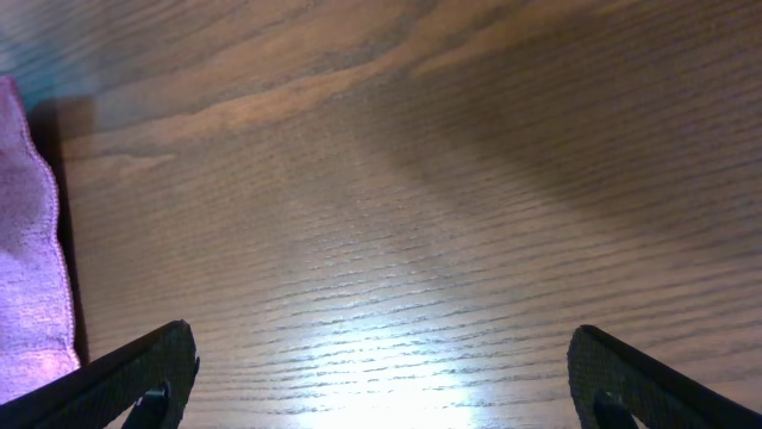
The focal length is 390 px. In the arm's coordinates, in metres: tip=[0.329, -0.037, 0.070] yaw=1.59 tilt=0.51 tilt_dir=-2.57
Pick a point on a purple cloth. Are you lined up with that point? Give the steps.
Purple cloth: pixel (38, 356)
Spot straight below the gripper: (430, 290)
Error right in the image ≈ -0.243 m
Error up in the image ≈ -0.055 m
Image right, in the arm's axes = (cos(yaw), sin(yaw)) = (cos(1.59), sin(1.59)) = (-0.019, 1.000)
Image up, in the arm's axes = (-sin(yaw), cos(yaw)) = (-1.000, -0.019)
Move = error right × image right + error up × image up = -0.243 × (-0.019, 1.000) + (-0.055) × (-1.000, -0.019) = (0.060, -0.242) m
New position = tip + move = (0.329, -0.037) + (0.060, -0.242) = (0.389, -0.279) m
Length of the move = √(0.060² + (-0.242)²) = 0.249 m
Lined up (within 0.02 m)? 0.249 ≥ 0.02, so no
